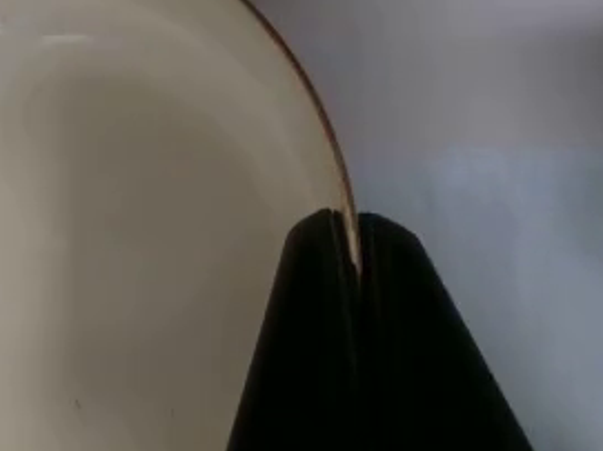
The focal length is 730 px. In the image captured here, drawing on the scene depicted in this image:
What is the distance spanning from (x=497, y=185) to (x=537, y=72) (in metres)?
0.171

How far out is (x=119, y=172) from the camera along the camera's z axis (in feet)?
0.573

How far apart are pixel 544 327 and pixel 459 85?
0.250 metres

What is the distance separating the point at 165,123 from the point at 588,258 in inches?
20.13

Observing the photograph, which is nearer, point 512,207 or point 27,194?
point 27,194

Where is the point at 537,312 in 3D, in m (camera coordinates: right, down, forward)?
(0.200, 0.074, 0.617)

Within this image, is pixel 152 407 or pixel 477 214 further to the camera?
pixel 477 214

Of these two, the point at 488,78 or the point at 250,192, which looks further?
the point at 488,78

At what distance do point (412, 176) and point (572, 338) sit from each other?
0.634 ft

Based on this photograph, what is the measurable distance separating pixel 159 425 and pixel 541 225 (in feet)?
1.662

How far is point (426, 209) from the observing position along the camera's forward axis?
0.639m

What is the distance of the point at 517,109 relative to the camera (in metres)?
0.464

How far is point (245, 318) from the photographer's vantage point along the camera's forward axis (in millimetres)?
160

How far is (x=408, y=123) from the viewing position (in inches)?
18.93

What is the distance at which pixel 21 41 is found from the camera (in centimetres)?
17.5

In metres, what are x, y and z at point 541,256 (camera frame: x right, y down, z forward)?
(0.202, 0.027, 0.613)

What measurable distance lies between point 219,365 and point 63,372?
40 millimetres

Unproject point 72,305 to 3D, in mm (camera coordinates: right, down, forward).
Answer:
(-55, 19, 175)

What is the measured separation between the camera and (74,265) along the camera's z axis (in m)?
0.177

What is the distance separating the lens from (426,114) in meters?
0.478

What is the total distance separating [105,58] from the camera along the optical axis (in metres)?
0.173
